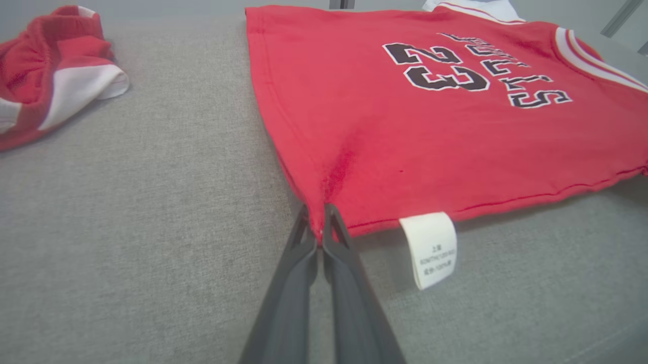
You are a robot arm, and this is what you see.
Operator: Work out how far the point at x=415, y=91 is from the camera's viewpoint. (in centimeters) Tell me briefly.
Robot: Looking through the camera, the point at x=415, y=91 is about 21.5 cm away.
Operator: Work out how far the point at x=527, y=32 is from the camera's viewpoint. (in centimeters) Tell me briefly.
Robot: Looking through the camera, the point at x=527, y=32 is about 30.2 cm away.
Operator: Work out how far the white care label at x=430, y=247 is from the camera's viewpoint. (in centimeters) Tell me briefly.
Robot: Looking through the camera, the white care label at x=430, y=247 is about 11.7 cm away.
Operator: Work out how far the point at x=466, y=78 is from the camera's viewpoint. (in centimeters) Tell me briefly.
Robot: Looking through the camera, the point at x=466, y=78 is about 23.3 cm away.
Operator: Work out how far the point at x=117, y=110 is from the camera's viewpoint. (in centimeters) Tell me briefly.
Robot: Looking through the camera, the point at x=117, y=110 is about 18.3 cm away.
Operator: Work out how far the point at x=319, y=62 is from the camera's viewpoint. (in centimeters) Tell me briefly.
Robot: Looking through the camera, the point at x=319, y=62 is about 23.3 cm away.
